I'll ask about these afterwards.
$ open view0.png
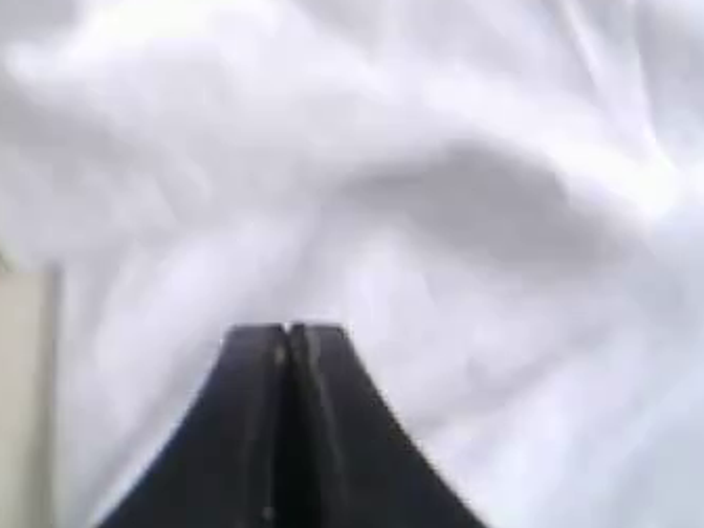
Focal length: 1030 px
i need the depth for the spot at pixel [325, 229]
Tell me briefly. About 20.2 centimeters from the camera.
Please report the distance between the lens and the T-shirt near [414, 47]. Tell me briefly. About 20.3 centimeters from the camera.
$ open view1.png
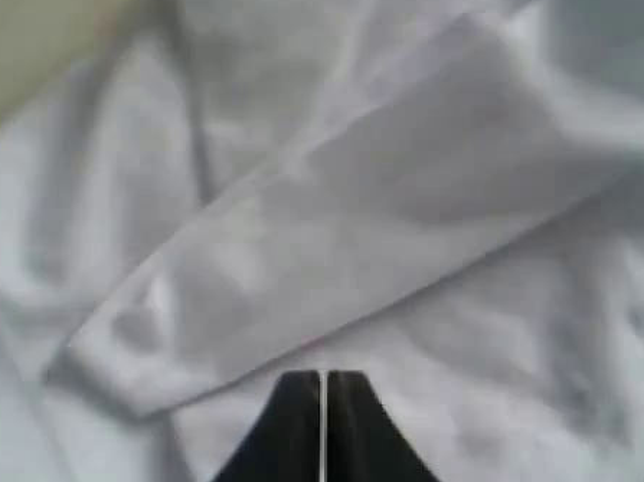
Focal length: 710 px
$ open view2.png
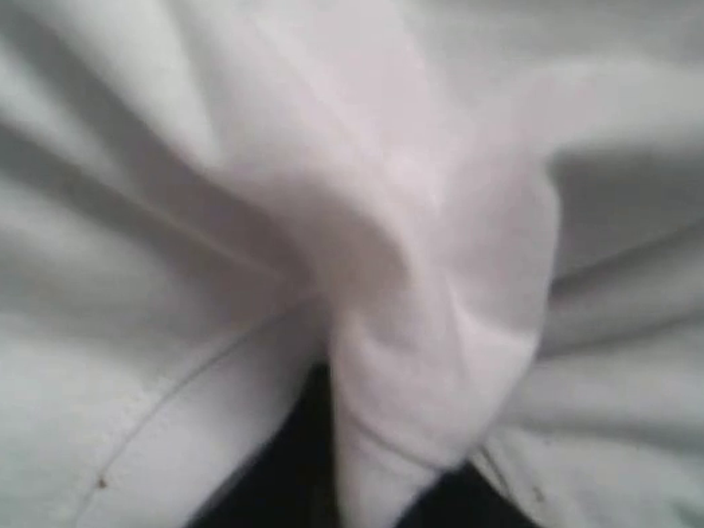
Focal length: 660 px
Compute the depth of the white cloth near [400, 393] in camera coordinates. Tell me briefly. The camera is 10.3 centimeters from the white cloth near [400, 393].
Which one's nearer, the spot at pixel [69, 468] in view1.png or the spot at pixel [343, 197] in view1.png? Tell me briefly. Should be the spot at pixel [69, 468] in view1.png.
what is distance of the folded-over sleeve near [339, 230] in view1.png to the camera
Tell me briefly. 19.8 centimeters from the camera.
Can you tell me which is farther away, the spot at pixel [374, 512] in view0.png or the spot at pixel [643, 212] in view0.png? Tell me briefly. The spot at pixel [643, 212] in view0.png, it's more distant.
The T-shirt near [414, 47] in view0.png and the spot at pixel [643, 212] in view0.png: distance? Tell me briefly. Somewhere around 5.4 centimeters.
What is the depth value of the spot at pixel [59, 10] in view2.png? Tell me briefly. 9.3 centimeters or so.
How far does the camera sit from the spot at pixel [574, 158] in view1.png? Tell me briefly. It's roughly 20.1 centimeters from the lens.
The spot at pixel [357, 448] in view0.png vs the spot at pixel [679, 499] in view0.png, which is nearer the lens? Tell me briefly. The closer one is the spot at pixel [357, 448] in view0.png.
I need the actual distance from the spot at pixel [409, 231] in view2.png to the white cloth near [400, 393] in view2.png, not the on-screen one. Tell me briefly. Approximately 2.5 centimeters.
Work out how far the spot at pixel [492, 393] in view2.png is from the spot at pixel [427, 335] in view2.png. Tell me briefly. Just about 1.5 centimeters.
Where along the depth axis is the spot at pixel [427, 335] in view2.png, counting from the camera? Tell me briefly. Its depth is about 10.6 centimeters.
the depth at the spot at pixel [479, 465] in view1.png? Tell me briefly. It's about 18.9 centimeters away.
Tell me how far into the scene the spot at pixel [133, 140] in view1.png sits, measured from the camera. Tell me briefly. The camera is 18.6 centimeters from the spot at pixel [133, 140] in view1.png.
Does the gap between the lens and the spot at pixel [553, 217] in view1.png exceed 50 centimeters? No.
